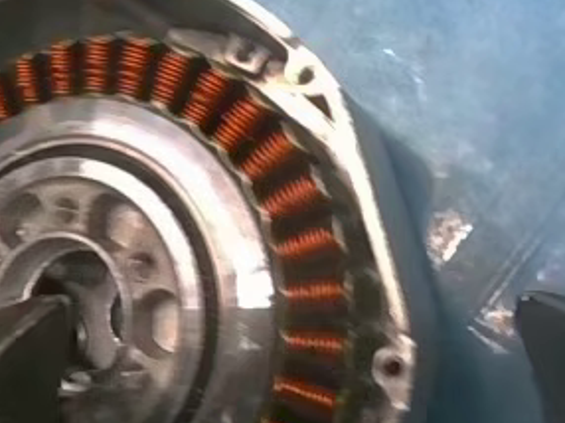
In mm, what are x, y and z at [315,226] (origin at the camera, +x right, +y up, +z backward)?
(4, -2, -97)

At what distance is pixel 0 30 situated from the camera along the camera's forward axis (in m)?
0.11

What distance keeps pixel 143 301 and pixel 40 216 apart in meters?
0.02

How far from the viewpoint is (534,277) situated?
10.6cm

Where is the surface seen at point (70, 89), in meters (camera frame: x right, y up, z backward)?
(-0.030, 0.017, -0.108)

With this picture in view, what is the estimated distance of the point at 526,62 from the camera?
11.0cm

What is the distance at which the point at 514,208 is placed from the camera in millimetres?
108

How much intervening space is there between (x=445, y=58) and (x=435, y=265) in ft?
0.10

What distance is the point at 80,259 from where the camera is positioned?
0.11 m

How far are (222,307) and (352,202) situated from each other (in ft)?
0.07

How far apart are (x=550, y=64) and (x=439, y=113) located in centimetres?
1.6

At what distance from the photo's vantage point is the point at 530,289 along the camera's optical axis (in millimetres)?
106

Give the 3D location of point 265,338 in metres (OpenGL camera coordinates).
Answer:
(-0.002, -0.016, -0.097)

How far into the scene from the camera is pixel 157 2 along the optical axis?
10.8cm

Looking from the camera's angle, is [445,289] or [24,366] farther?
[445,289]

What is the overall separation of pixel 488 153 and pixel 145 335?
0.174ft

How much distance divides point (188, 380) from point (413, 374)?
0.092 ft

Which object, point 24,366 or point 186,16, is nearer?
point 24,366

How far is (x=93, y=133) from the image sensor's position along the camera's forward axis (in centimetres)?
10.6

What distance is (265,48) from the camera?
0.10 metres
